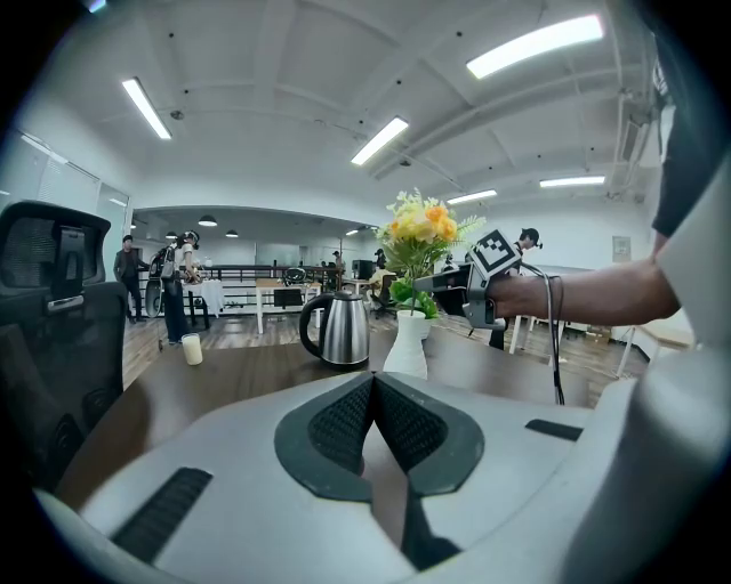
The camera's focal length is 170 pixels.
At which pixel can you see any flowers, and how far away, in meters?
(423, 228), 0.3 meters
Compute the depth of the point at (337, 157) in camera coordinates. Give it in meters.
3.1 meters
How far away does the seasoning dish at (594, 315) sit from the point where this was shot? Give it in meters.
Seasoning dish not visible
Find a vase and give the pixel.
(406, 343)
